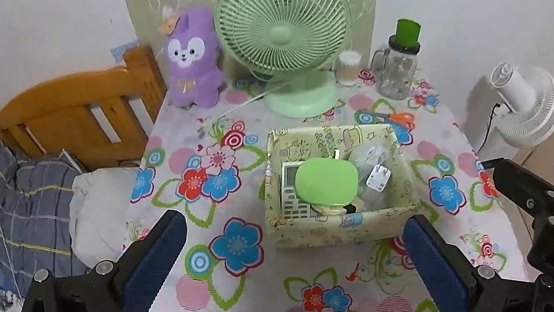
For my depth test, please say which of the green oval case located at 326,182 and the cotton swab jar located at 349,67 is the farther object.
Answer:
The cotton swab jar sits farther back.
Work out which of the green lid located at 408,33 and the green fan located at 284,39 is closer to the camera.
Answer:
The closer one is the green fan.
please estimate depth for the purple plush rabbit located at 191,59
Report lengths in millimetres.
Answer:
I'd say 517 millimetres.
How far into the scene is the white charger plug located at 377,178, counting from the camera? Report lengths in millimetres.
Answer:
The depth is 372 millimetres.
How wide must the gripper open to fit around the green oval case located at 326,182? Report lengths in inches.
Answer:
roughly 4 inches
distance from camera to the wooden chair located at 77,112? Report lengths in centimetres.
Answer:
63 centimetres from the camera.
